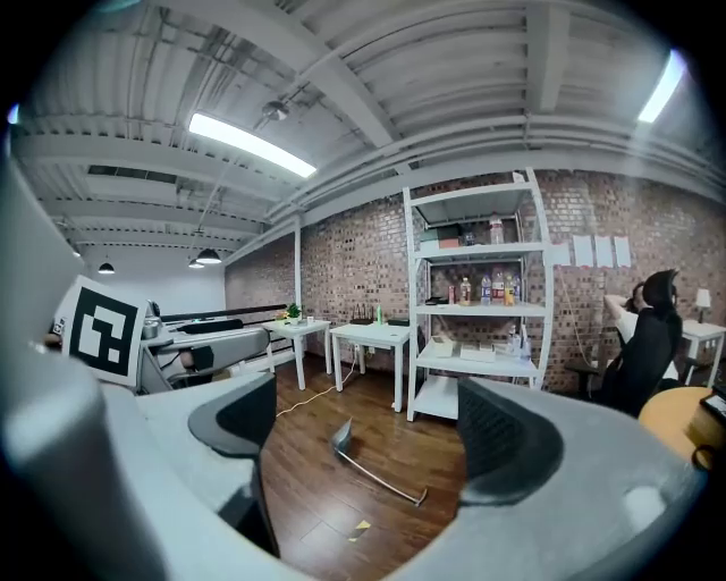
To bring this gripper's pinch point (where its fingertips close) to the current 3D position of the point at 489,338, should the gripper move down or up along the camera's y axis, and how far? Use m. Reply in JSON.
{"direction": "down", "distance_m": 0.413}

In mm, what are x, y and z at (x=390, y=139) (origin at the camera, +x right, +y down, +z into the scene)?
(266, -1500, 1341)

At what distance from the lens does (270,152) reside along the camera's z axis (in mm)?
1125

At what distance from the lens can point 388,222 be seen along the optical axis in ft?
6.71

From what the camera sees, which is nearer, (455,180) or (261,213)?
(455,180)

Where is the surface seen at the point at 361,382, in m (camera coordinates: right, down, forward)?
(-0.029, 1.134, 1.993)

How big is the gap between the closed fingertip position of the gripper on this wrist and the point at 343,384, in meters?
2.17

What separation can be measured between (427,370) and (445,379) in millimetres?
225

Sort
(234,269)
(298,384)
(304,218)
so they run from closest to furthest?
(298,384), (304,218), (234,269)

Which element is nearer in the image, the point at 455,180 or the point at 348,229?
the point at 455,180

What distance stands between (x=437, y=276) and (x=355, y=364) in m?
1.64

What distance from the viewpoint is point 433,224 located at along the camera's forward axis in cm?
171.8

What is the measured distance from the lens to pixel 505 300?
1.00 meters

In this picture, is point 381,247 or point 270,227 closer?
point 381,247

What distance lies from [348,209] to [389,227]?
76.8 cm

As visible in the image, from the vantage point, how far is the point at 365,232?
7.312 feet

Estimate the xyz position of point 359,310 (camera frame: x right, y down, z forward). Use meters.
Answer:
(-0.063, 0.250, 2.326)

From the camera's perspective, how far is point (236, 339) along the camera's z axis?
135 millimetres

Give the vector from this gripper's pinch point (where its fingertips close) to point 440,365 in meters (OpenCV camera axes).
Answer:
(0.582, 0.499, 1.054)

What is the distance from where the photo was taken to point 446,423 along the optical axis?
1.18 metres

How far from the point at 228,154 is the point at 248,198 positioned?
1.18m

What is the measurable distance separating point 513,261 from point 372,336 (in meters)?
1.53

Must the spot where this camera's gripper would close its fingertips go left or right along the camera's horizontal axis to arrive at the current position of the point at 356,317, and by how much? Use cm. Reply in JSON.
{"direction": "left", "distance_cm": 8.8}

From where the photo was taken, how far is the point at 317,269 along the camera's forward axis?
2.76 m

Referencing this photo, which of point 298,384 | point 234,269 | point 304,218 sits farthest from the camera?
point 234,269

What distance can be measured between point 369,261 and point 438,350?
1.39 meters

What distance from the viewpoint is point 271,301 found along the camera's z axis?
11.963 ft
